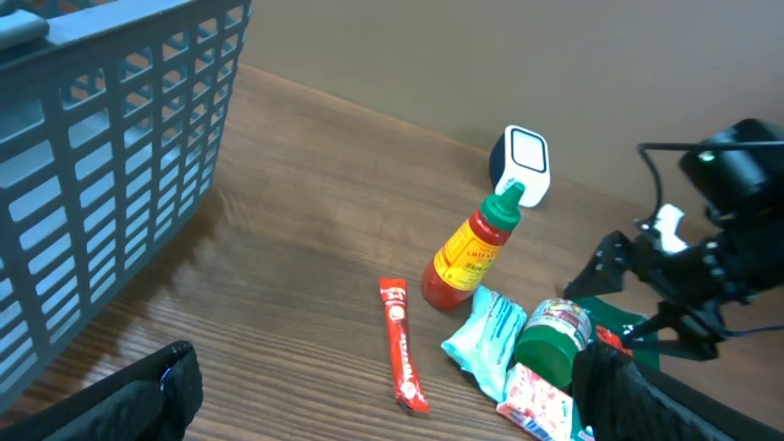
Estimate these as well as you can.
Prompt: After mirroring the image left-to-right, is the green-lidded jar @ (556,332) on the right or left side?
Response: Left

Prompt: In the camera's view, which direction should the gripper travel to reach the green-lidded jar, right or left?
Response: Right

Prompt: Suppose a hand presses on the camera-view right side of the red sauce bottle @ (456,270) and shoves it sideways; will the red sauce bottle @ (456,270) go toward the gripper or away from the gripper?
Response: Toward the gripper

